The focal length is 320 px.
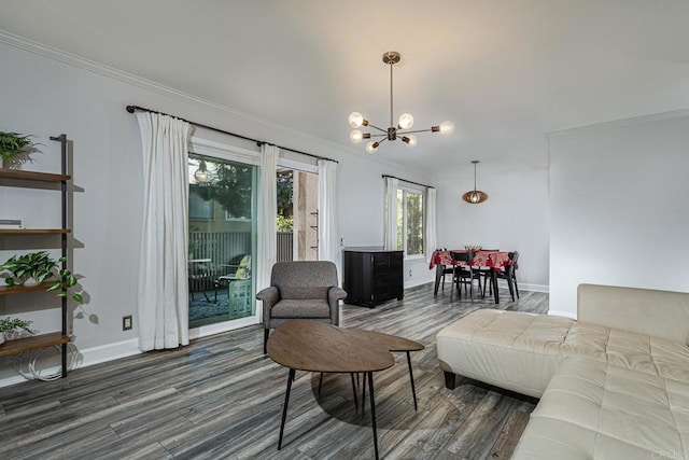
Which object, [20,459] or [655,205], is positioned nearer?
[20,459]

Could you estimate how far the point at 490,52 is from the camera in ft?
8.56

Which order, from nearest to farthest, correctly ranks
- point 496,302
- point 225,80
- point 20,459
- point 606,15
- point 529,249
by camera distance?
point 20,459, point 606,15, point 225,80, point 496,302, point 529,249

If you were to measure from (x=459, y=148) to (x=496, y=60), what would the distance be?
2.87m

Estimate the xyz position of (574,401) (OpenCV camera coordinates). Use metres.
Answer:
(1.03, 0.77, 1.43)

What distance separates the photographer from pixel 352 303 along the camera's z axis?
5.43 metres

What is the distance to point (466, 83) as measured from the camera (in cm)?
315

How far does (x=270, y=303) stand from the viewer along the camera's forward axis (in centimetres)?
316

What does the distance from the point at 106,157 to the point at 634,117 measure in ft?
19.9

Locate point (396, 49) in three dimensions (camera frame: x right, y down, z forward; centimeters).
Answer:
(42, -145, 255)

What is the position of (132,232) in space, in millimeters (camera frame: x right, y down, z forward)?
(-2061, 21, 3107)

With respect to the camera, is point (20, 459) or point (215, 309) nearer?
point (20, 459)

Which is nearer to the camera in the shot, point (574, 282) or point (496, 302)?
point (574, 282)

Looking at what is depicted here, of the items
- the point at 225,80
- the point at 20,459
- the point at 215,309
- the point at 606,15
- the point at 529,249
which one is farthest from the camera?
the point at 529,249

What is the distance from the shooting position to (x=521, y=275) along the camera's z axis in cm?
706

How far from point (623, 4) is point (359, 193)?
13.6 feet

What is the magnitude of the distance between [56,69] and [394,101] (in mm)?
3138

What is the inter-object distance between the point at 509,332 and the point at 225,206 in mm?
3268

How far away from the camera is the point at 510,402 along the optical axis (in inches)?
89.2

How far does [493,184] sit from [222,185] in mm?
6118

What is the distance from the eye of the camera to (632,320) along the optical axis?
2.44 m

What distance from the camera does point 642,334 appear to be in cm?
235

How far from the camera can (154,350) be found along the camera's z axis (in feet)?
10.5
